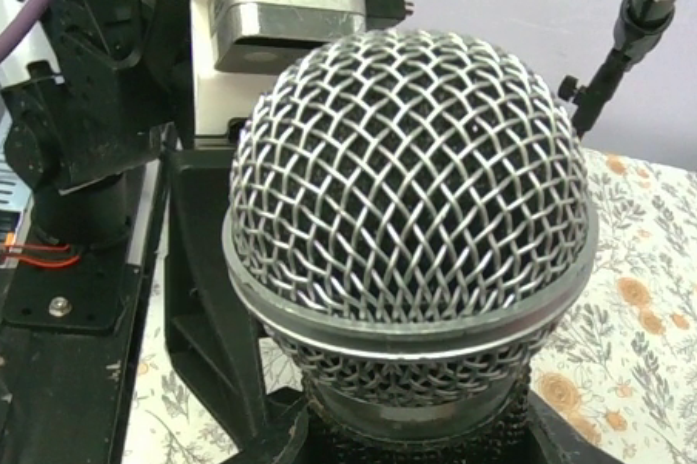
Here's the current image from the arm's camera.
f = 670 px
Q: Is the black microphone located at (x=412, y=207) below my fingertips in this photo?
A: no
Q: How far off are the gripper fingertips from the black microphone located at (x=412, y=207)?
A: 3.1 in
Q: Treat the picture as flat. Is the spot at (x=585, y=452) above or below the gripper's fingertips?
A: below
